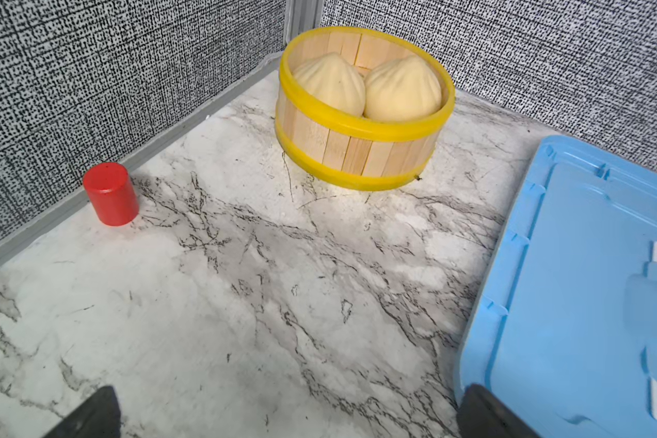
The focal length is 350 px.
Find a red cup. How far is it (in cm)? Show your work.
Position in the image: (109, 190)
Edges: (91, 202), (132, 185)
Size in pixels = √((132 − 91)² + (202 − 185)²) = 44 px
Physical size ≈ 3.0 cm
Depth = focal length × physical size / size in pixels = 350 × 3.0 / 44 = 23.9 cm
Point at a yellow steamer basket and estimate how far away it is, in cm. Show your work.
Position in the image: (361, 153)
Edges: (280, 86), (438, 131)
Size in pixels = √((438 − 280)² + (131 − 86)²) = 164 px
Physical size ≈ 13.8 cm
Depth = focal length × physical size / size in pixels = 350 × 13.8 / 164 = 29.5 cm
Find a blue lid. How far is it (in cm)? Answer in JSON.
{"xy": [615, 343], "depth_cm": 24.1}
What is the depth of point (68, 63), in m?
0.288
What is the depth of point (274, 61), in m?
0.539
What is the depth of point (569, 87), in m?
0.422
